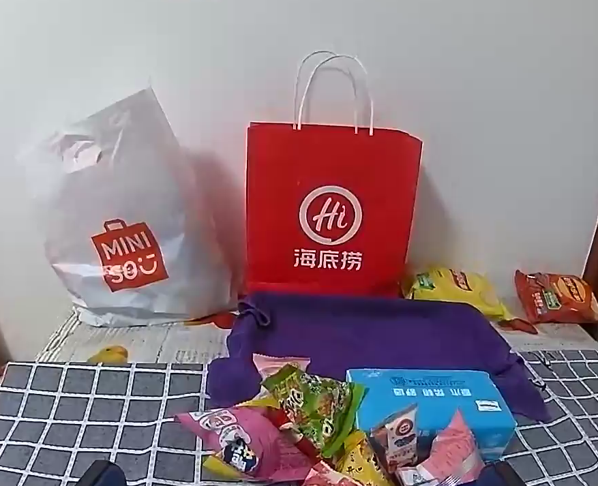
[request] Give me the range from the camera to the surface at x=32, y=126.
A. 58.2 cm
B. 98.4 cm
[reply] A. 58.2 cm
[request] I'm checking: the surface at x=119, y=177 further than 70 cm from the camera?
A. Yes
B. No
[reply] B. No
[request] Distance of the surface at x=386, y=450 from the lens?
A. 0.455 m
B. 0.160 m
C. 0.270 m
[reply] C. 0.270 m
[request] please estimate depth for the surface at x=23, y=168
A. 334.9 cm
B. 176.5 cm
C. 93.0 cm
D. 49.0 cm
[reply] D. 49.0 cm
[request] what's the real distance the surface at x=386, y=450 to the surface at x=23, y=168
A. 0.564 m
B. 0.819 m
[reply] A. 0.564 m
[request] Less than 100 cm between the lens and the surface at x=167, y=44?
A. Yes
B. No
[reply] A. Yes
